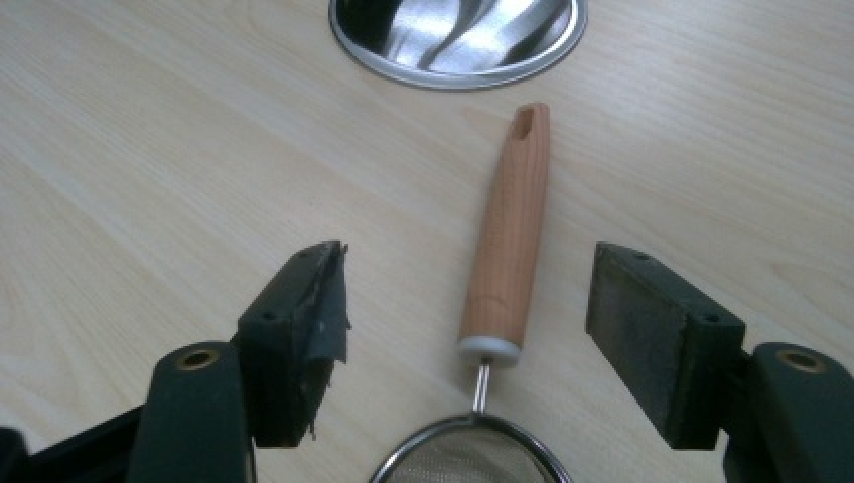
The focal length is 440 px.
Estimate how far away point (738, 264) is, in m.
0.169
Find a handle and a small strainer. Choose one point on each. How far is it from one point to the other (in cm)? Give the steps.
Handle: pixel (506, 260), depth ~ 15.3 cm
Small strainer: pixel (472, 447), depth ~ 13.9 cm
Difference across the image ~ 6.1 cm
Depth difference = 15.3 - 13.9 = 1.4 cm
Distance = sqrt(difference across the image**2 + depth difference**2) = sqrt(6.1**2 + 1.4**2) = 6.3 cm
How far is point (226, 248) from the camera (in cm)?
18.0
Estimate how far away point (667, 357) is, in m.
0.074
